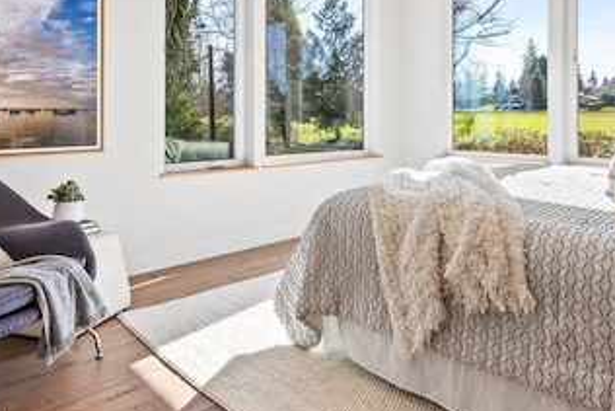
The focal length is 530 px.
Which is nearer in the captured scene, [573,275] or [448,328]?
[573,275]

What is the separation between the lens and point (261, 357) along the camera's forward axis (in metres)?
2.29

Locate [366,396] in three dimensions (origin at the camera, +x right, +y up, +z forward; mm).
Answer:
(214, -654, 1997)

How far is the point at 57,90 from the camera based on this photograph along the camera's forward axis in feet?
9.62

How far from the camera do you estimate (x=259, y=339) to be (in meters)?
2.44

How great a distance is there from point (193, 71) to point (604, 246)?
9.25 ft

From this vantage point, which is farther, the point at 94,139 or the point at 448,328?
the point at 94,139

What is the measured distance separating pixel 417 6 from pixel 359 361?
326 cm

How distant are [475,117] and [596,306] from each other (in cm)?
294

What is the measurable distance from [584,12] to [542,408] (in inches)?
112

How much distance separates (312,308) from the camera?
2186mm

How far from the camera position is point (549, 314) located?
5.04 feet

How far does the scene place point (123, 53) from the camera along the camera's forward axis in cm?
314

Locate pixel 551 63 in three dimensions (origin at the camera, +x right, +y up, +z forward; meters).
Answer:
(1.71, 1.00, 3.55)

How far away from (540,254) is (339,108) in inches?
121

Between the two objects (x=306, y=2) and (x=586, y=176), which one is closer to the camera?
(x=586, y=176)

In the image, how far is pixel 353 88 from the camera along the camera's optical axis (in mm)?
4493

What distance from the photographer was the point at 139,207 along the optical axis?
11.0ft

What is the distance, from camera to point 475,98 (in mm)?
4144

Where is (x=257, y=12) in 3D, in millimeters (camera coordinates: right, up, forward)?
(-358, 1410, 3691)

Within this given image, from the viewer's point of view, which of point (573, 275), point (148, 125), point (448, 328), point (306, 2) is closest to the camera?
point (573, 275)

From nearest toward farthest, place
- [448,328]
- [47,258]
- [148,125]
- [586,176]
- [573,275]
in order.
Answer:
1. [573,275]
2. [448,328]
3. [47,258]
4. [586,176]
5. [148,125]

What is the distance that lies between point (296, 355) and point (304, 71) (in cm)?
248
